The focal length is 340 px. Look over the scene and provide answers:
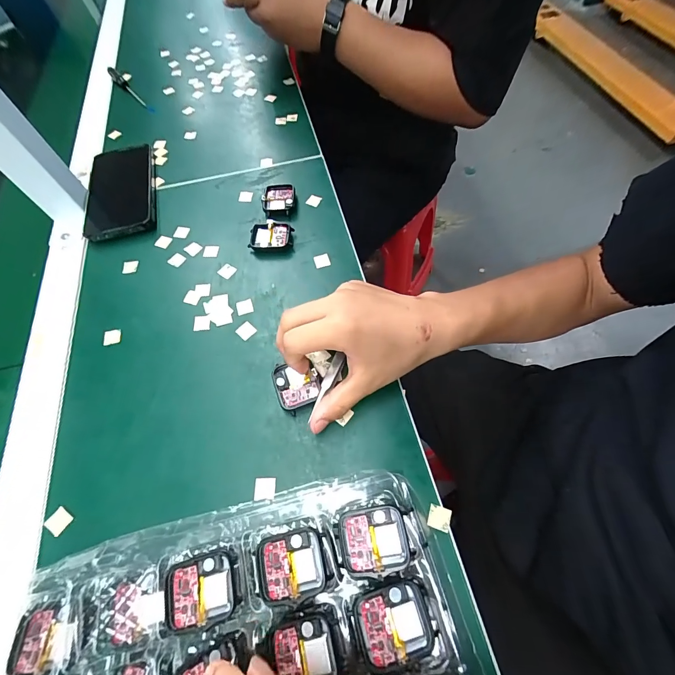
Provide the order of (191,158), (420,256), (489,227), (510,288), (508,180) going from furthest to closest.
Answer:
1. (508,180)
2. (489,227)
3. (420,256)
4. (191,158)
5. (510,288)

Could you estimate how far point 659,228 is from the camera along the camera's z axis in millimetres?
314

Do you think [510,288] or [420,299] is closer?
[420,299]

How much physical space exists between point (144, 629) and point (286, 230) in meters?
0.35

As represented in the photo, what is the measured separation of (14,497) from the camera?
27.0 centimetres

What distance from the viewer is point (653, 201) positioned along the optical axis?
311 mm

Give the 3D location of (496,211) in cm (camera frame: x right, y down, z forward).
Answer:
(67.1, -53.2, 141.3)

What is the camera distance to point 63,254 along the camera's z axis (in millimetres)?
381

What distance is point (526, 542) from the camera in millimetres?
349

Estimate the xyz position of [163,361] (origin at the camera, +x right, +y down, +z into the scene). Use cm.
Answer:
(-16.4, 2.3, 31.7)

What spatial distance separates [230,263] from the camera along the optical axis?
0.36 meters

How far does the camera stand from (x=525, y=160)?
60.12 inches

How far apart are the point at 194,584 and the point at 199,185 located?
1.369 ft

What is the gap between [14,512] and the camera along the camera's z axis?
264mm

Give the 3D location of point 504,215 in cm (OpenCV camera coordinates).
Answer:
(70.9, -51.7, 142.7)

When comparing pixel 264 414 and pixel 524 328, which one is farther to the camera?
pixel 524 328

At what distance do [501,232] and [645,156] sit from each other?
70.2cm

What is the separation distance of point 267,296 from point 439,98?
0.40m

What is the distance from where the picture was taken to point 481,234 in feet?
4.62

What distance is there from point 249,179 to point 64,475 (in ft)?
1.20

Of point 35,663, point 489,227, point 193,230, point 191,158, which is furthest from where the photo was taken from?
point 489,227

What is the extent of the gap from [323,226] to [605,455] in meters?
0.37
